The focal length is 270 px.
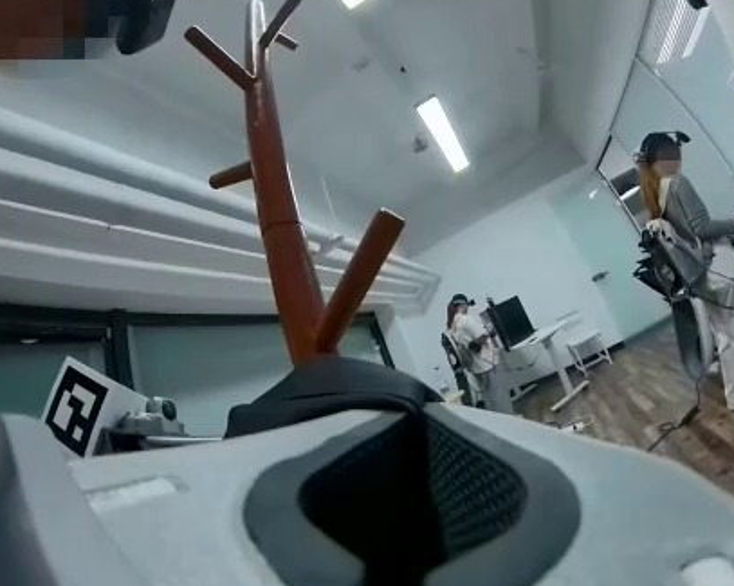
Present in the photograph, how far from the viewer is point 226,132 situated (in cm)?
209.1

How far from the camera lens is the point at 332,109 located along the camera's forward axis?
2242 mm

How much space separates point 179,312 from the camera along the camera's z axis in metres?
1.663

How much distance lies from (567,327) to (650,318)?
1.138m

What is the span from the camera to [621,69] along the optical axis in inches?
50.44

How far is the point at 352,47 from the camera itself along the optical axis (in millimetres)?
1733

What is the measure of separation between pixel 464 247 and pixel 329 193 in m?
2.121

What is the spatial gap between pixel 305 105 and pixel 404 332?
8.882 feet

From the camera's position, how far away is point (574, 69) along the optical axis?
1858 millimetres

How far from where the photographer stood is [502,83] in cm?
240.4

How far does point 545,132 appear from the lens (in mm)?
3156

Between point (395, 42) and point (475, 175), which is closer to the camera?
point (395, 42)

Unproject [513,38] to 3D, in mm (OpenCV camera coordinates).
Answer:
(1387, -2602, 1848)

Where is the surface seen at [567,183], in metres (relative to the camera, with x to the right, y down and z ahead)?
(2.787, -1.548, 3.019)

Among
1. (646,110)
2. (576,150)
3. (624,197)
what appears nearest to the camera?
(646,110)

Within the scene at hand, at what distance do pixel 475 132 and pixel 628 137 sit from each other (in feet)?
6.233

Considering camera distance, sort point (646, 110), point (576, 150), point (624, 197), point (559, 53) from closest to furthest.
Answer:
1. point (646, 110)
2. point (559, 53)
3. point (624, 197)
4. point (576, 150)

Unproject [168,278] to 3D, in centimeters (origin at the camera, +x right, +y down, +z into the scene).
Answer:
(-112.3, -6.5, 141.6)

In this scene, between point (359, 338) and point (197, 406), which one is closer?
point (197, 406)

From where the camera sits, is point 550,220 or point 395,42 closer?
point 395,42

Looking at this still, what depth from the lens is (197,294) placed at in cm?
154.9

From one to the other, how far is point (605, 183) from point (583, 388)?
2786 mm

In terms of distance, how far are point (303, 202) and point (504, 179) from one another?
293.0 cm
